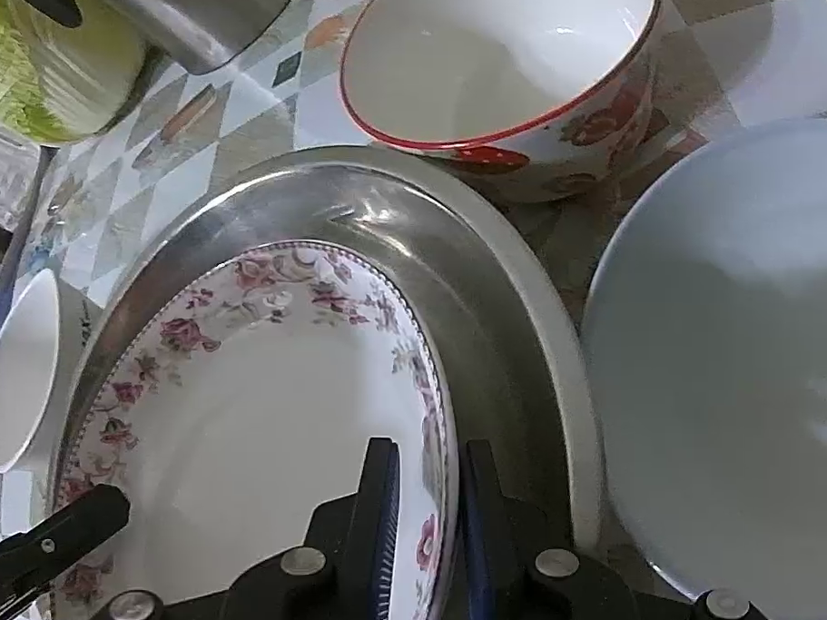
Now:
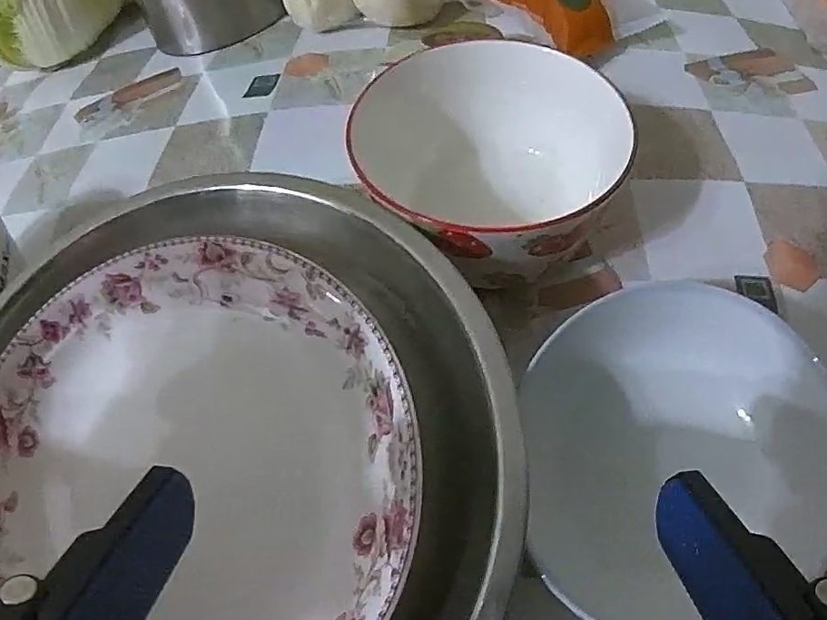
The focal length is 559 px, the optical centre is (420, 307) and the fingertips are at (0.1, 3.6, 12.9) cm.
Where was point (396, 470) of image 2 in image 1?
[439, 453]
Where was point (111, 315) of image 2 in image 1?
[178, 363]
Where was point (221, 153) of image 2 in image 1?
[265, 150]
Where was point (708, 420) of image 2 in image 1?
out of view
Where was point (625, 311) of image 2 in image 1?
[706, 180]
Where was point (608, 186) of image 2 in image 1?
[636, 40]
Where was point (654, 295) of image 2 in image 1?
[736, 150]
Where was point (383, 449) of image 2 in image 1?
[432, 431]
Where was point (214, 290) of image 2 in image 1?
[264, 308]
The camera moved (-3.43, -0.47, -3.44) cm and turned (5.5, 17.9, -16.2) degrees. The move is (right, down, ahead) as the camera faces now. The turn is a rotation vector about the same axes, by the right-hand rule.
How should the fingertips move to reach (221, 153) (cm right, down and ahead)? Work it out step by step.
Match in image 1: (265, 150)
Lens distortion: too large to triangulate
Depth ≈ 29.8 cm
Right of the camera ≈ -11.4 cm
Down from the camera ≈ -8.8 cm
From the fingertips = (right, down, depth) - fingertips = (-11.4, -8.8, 29.8) - (0.1, 3.6, 12.9) = (-11.5, -12.4, 16.9) cm
Would closing now pinch that exact spot? no
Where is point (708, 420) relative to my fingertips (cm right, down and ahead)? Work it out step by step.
Match in image 1: out of view, so can't triangulate
Depth ≈ 18.0 cm
Right of the camera ≈ 10.4 cm
Down from the camera ≈ 4.1 cm
From the fingertips = (right, down, depth) - fingertips = (10.4, 4.1, 18.0) - (0.1, 3.6, 12.9) = (10.3, 0.5, 5.1) cm
Would closing now pinch that exact spot? no
